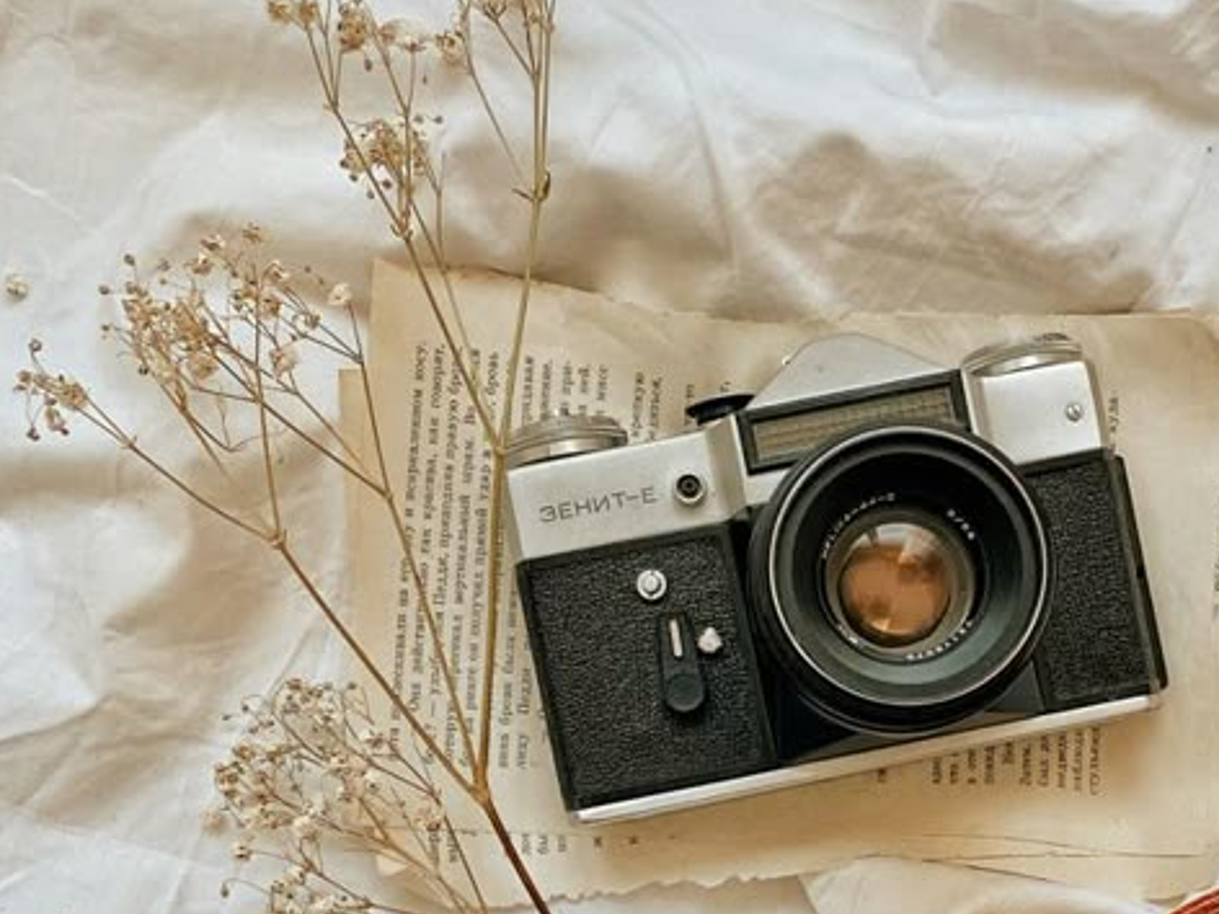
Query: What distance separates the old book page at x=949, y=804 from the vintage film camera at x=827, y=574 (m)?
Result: approx. 0.062 meters
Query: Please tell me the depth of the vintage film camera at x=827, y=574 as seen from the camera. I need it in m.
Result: approx. 0.642 meters
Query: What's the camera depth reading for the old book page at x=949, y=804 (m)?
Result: approx. 0.669 meters
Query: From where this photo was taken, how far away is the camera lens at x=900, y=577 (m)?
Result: approx. 0.646 meters
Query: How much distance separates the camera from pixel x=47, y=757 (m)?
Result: approx. 0.656 meters
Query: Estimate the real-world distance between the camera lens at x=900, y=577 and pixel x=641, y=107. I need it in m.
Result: approx. 0.119 meters
